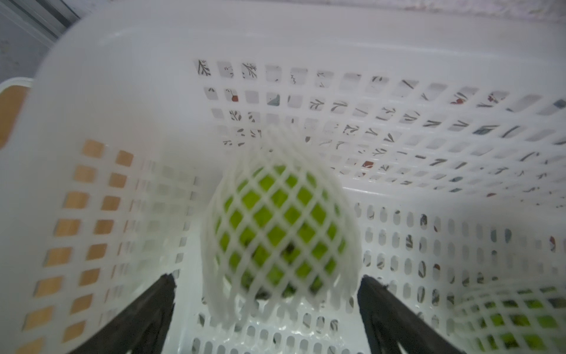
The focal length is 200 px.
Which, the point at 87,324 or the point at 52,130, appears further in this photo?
the point at 87,324

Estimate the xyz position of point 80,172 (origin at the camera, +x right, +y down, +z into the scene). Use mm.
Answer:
(-80, -1, 84)

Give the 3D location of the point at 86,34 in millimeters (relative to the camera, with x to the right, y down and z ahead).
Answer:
(-65, -47, 71)

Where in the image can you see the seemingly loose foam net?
[214, 294]

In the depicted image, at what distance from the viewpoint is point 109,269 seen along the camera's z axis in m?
0.10

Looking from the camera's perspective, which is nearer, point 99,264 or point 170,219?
point 99,264

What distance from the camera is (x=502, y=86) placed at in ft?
0.22

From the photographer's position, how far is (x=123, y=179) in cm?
10.0

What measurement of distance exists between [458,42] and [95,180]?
0.15 m

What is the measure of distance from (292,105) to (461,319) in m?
0.17

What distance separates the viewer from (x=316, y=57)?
0.234 feet

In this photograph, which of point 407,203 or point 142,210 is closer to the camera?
point 142,210

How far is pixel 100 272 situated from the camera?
97mm

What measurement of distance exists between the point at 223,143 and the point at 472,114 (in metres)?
0.12

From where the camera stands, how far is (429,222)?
14.0cm

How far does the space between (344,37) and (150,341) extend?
126 millimetres

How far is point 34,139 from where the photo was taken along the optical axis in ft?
0.23

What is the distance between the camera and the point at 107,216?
0.10m
